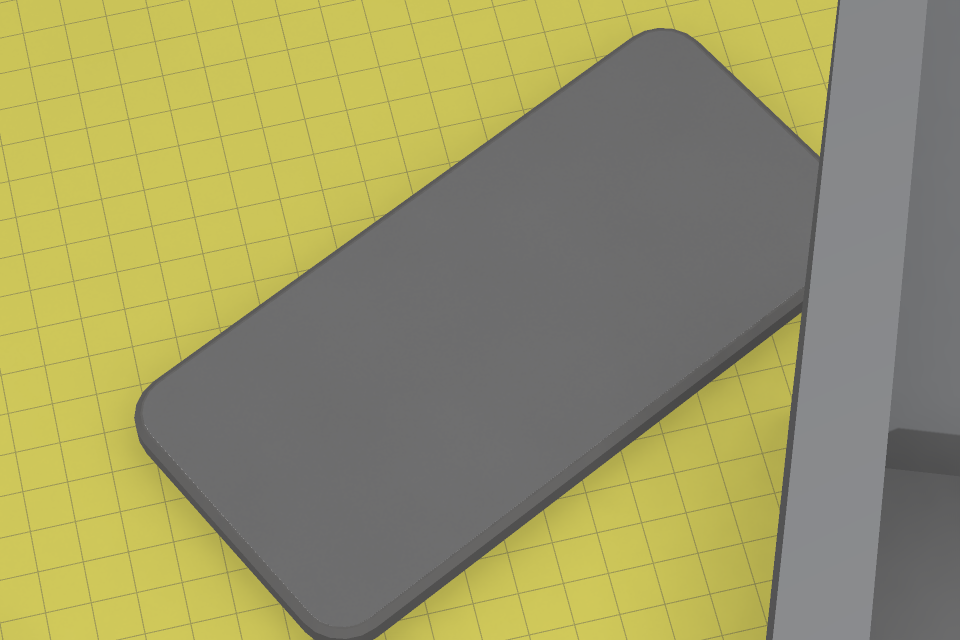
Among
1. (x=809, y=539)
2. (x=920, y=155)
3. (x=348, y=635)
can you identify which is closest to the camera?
(x=809, y=539)

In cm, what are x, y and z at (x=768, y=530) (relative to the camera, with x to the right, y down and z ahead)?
(6.2, 4.5, 72.5)

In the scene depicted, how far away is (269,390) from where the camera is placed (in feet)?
2.414

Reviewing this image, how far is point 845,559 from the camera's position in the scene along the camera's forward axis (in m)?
0.480

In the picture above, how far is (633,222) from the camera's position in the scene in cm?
75.4

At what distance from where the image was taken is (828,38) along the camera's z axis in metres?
0.787

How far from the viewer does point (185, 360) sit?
2.431 feet

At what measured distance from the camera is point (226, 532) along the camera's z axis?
0.721 m

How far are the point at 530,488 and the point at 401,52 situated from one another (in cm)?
12.1

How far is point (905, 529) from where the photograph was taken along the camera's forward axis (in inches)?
28.40

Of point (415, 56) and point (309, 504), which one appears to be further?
point (415, 56)

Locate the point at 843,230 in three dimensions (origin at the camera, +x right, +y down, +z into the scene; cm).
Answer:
(5.4, -1.3, 50.6)

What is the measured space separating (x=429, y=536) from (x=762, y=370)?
0.278ft

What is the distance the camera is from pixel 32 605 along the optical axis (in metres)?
0.721

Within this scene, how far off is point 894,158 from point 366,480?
237 mm

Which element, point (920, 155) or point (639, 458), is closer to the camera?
point (920, 155)

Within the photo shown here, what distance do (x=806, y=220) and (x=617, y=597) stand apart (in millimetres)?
98
